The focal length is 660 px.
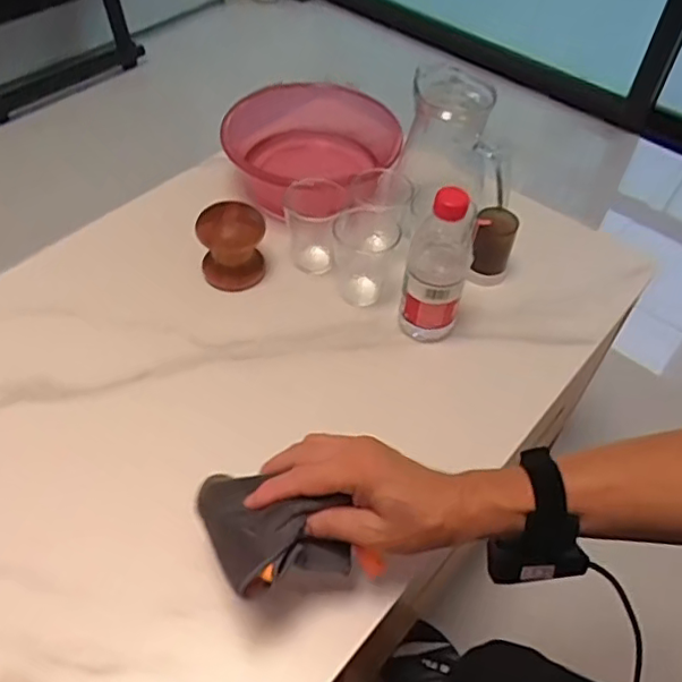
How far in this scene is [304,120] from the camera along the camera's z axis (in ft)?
3.170

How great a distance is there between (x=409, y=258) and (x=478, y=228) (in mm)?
106

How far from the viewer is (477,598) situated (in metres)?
0.978

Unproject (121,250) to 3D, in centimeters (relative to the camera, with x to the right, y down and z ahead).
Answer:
(-26.2, -10.8, 78.4)

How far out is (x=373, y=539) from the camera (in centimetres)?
46.5

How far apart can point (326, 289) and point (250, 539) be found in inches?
14.86

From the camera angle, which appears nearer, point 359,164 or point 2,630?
point 2,630

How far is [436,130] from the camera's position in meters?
0.733

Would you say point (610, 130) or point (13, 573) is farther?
point (610, 130)

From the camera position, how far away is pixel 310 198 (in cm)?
72.7

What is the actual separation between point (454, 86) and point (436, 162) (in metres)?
0.092

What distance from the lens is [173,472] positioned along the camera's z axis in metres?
0.669

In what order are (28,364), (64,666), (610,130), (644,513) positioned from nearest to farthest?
(644,513), (64,666), (28,364), (610,130)

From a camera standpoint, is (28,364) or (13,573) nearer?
(13,573)

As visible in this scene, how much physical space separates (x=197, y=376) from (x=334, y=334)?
0.151 m

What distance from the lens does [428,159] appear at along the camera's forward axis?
801 millimetres

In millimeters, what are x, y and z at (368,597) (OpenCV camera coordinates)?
(23, 211, 541)

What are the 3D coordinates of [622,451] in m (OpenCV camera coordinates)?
(0.200, 0.079, 0.467)

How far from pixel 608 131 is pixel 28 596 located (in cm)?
207.5

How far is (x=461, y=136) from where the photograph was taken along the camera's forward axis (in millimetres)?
733

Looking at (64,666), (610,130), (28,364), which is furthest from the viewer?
(610,130)

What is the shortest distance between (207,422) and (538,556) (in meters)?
0.355

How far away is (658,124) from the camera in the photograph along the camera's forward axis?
6.816ft
